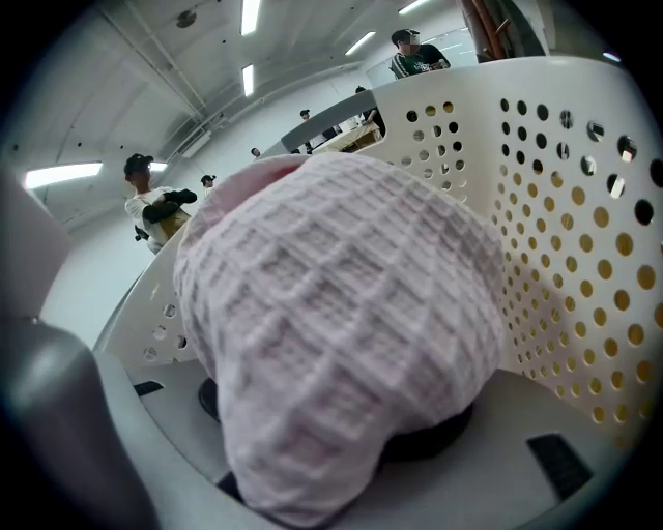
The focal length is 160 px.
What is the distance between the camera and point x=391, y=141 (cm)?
8.9

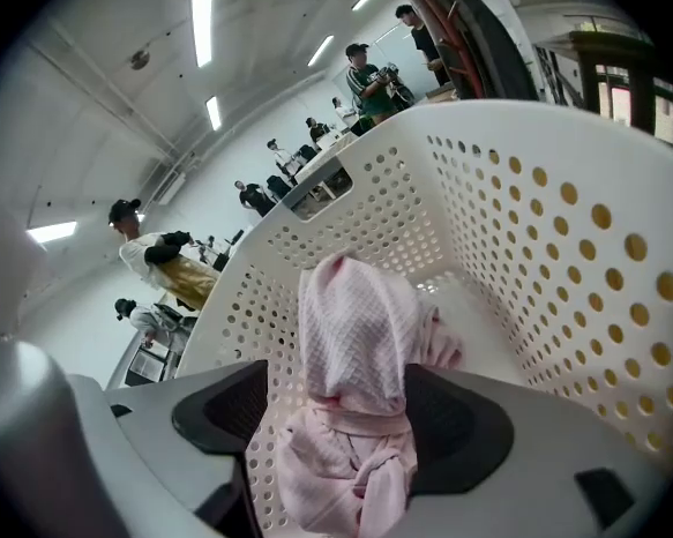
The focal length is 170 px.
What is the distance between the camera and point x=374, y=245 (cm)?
21.1

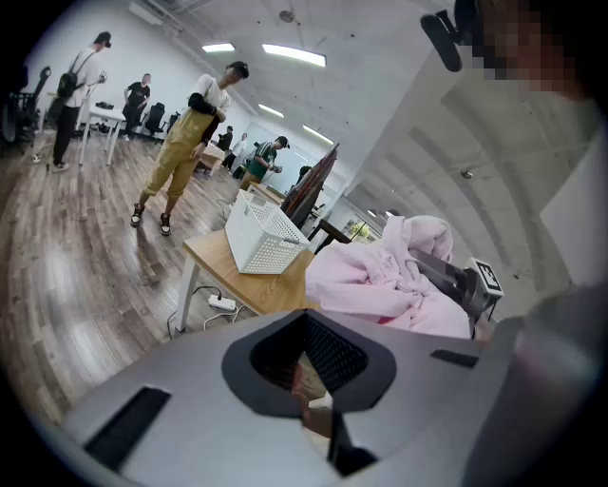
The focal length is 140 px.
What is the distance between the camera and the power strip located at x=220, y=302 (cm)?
100.5

